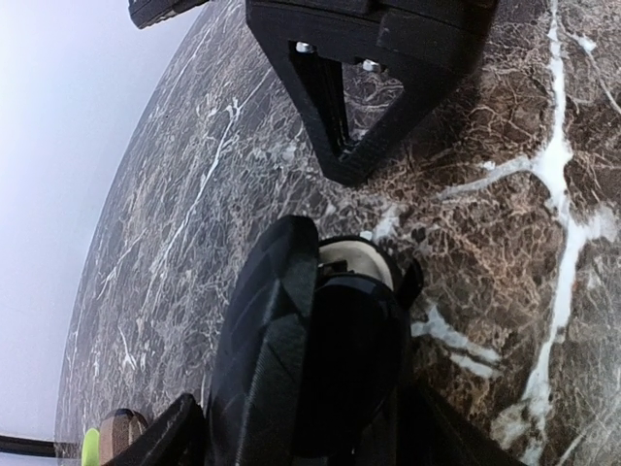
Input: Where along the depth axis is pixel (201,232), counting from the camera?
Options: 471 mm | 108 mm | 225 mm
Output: 225 mm
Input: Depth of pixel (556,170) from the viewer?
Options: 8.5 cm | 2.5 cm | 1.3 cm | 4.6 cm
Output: 8.5 cm
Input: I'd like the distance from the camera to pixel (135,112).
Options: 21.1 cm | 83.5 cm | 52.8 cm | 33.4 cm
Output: 52.8 cm
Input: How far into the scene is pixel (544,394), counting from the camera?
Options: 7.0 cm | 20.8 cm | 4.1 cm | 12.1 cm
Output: 7.0 cm
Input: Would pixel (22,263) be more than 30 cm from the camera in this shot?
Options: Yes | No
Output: Yes
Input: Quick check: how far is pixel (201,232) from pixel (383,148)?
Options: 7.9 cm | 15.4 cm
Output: 15.4 cm
